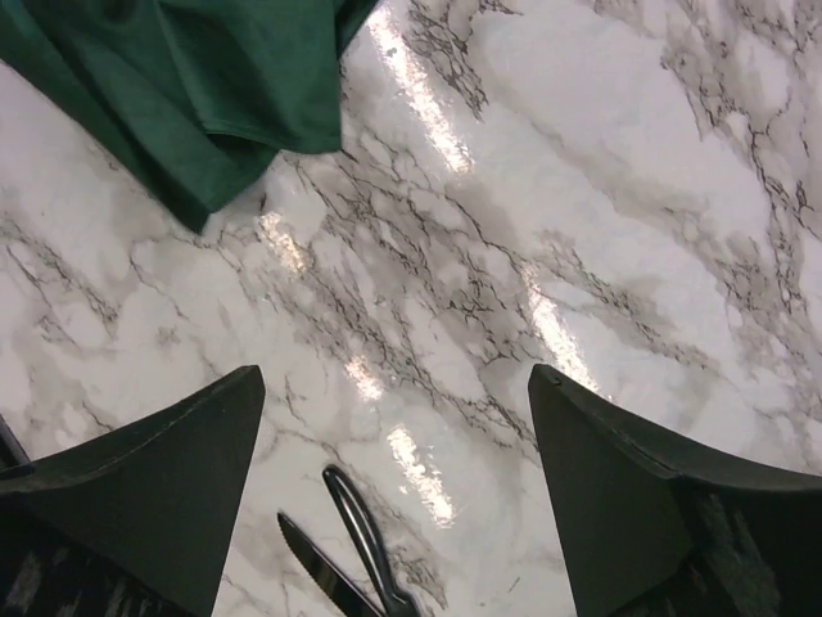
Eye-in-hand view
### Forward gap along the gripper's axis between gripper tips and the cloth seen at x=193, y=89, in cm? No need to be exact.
21 cm

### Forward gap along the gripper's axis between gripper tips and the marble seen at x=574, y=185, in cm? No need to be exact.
15 cm

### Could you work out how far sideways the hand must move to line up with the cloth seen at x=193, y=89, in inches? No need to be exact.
5 in to the left

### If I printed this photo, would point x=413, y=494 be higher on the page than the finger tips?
no

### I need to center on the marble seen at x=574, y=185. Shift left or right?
right

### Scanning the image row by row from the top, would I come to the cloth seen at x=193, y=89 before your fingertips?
yes

